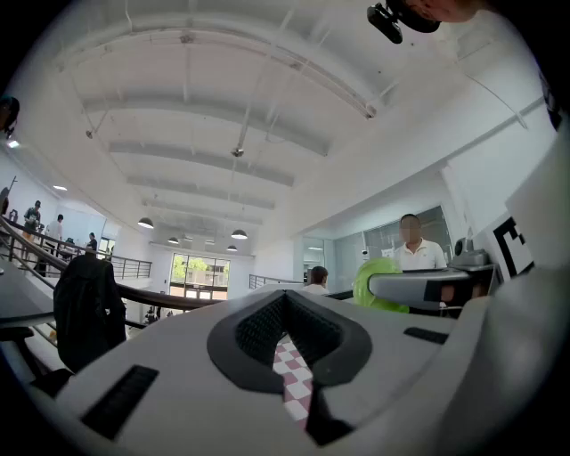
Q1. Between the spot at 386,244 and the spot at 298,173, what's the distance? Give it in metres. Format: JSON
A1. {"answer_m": 3.11}

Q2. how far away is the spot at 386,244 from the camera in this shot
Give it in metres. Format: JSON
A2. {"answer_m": 3.07}

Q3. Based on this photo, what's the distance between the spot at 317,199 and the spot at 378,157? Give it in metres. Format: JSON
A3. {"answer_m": 1.47}

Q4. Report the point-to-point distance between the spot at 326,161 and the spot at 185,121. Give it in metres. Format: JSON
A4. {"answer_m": 3.08}

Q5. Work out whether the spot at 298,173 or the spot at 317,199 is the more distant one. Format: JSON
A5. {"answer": "spot at 298,173"}

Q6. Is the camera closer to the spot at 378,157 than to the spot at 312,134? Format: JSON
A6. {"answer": true}

